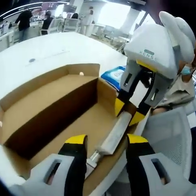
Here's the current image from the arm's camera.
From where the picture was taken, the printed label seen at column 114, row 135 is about 17cm away.
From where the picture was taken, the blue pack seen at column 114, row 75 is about 35cm away.
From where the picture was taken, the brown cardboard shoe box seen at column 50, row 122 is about 17cm away.
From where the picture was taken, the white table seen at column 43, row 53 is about 39cm away.
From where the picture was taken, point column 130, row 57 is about 8cm away.
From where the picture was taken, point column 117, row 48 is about 218cm away.
